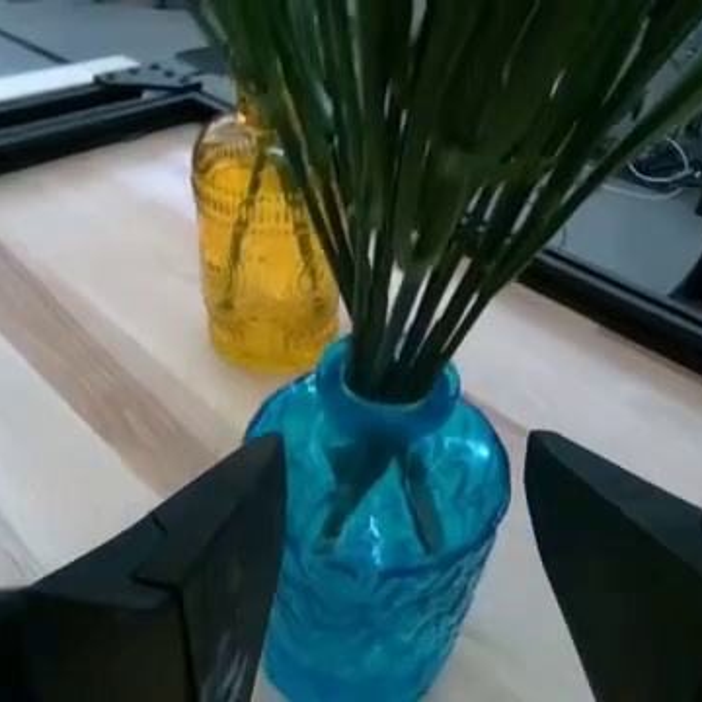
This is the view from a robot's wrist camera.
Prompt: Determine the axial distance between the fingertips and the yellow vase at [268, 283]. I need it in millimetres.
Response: 160 millimetres forward.

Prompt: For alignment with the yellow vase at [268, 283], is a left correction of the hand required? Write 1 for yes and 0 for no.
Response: 1

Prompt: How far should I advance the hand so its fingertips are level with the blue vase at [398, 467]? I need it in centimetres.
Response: 1.5 centimetres along the approach axis.

